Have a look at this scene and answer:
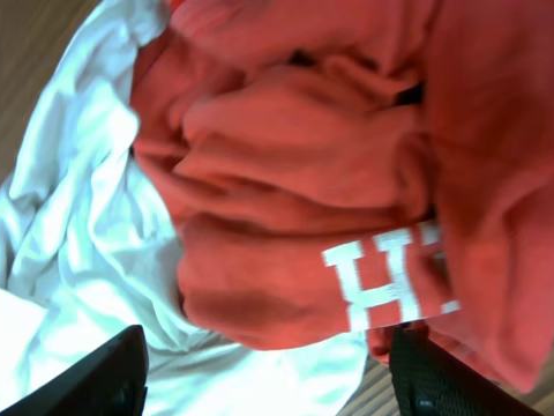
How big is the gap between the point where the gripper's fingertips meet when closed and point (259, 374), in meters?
0.122

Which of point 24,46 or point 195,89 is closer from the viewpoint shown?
point 195,89

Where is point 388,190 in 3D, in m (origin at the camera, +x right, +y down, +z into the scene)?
(0.049, -0.008, 0.164)

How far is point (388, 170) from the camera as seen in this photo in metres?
0.164

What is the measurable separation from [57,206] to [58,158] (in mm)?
35

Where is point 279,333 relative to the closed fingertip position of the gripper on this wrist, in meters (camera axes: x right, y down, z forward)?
(0.002, 0.022, 0.073)

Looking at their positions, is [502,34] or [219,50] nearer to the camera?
[502,34]

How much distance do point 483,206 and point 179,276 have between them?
5.97 inches

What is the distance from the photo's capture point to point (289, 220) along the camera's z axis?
165 millimetres

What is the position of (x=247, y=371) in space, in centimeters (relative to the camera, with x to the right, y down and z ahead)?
(-1.6, 8.8, 20.0)

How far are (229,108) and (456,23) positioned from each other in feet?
0.339

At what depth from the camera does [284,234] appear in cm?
16.6

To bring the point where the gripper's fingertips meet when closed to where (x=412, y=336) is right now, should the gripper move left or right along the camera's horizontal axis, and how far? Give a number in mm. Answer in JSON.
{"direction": "right", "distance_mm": 31}

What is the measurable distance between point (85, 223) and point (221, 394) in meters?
0.142

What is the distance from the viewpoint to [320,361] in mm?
218

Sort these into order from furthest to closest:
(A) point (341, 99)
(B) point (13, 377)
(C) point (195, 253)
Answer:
(B) point (13, 377), (C) point (195, 253), (A) point (341, 99)

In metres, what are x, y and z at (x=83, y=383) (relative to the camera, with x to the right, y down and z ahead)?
(-0.033, 0.030, 0.064)

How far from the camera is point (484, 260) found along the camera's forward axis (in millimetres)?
139

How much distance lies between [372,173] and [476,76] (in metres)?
0.055

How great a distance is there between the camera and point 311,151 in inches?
6.48

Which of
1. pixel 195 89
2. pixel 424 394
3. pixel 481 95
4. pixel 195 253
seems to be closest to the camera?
pixel 424 394

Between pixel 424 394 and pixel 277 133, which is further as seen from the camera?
pixel 277 133

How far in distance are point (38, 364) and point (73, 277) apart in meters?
0.067

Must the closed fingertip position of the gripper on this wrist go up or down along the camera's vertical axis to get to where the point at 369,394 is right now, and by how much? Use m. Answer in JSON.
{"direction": "down", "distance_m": 0.088}

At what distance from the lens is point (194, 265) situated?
192 millimetres

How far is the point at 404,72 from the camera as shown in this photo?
0.165 meters

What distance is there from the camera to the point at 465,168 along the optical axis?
14.2cm
